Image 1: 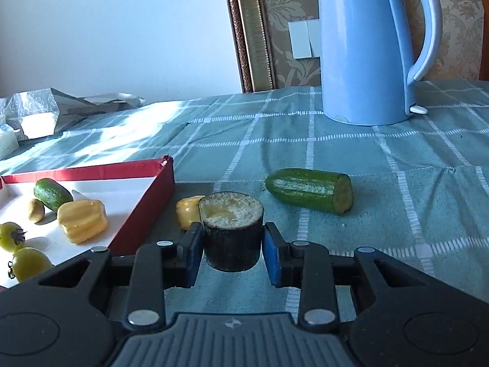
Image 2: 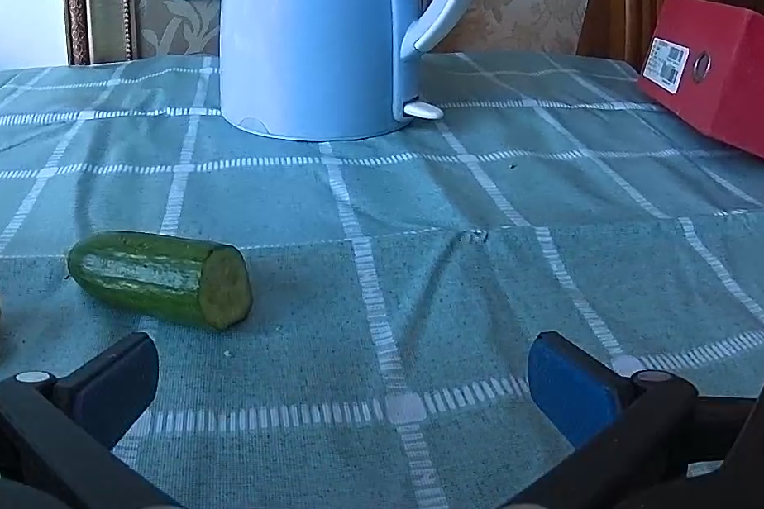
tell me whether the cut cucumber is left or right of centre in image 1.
right
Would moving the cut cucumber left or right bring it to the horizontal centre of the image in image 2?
right
